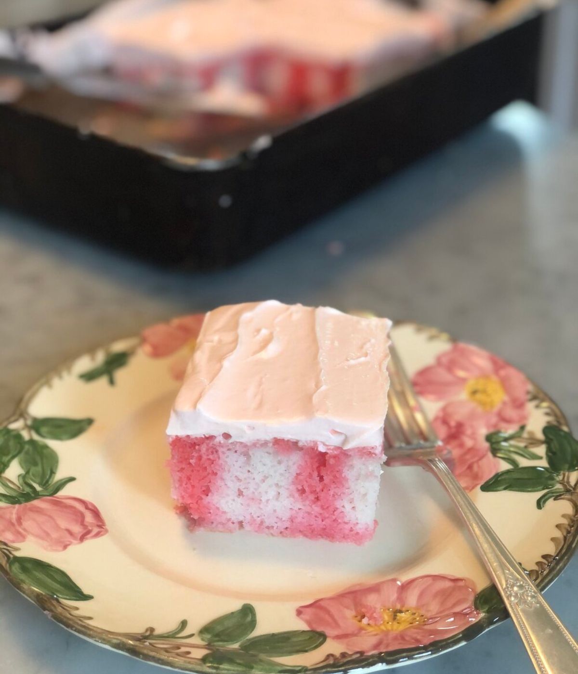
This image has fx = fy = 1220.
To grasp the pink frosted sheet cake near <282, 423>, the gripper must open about 0.071 m.
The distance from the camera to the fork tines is 0.459 m.
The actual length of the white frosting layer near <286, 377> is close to 0.068 m.
